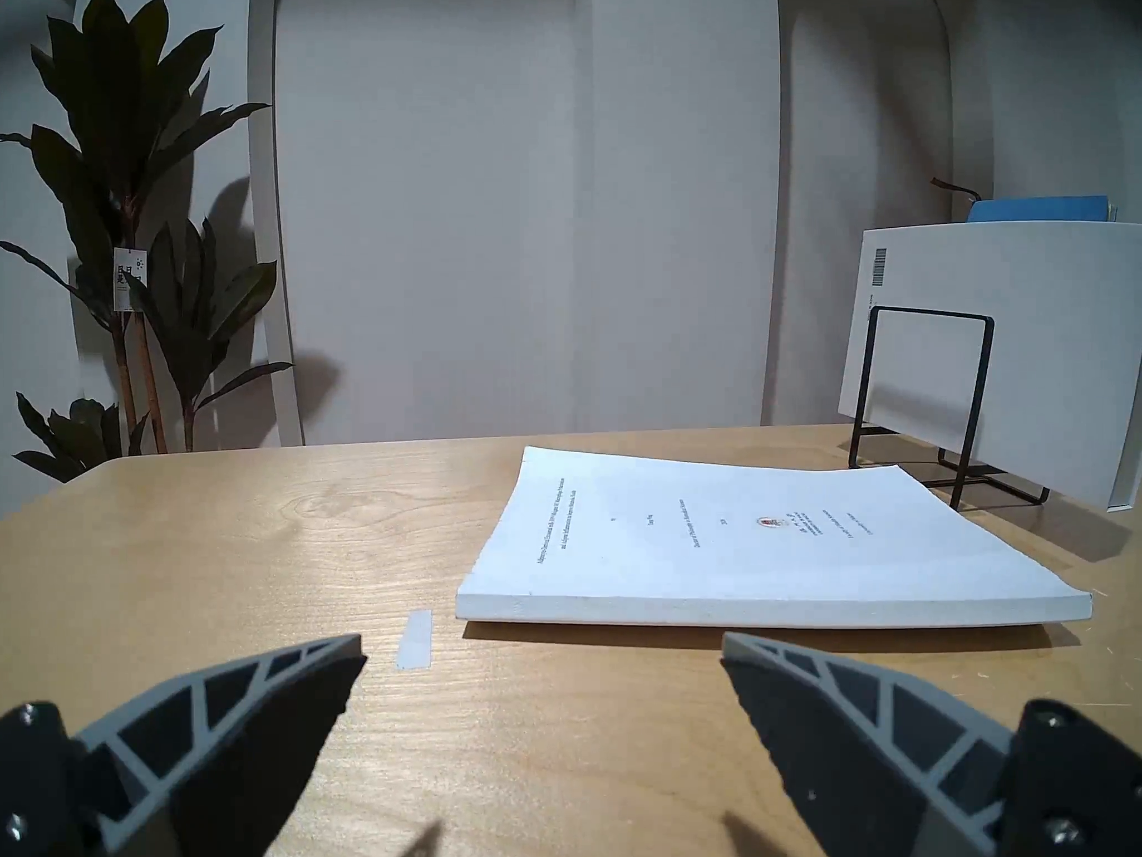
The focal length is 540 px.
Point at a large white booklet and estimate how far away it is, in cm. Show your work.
Location: (601, 538)
Endpoints: (491, 533), (1012, 548)
Span in pixels = √((1012 − 491)² + (548 − 533)²) = 521 px
Physical span ≈ 29.0 cm
Depth = focal length × physical span ÷ span in pixels = 540 × 29.0 ÷ 521 = 30.1 cm
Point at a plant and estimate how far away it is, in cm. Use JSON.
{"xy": [195, 346], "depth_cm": 104.7}
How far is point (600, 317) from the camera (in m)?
1.349
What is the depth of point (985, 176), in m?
1.408
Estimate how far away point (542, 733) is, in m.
0.185
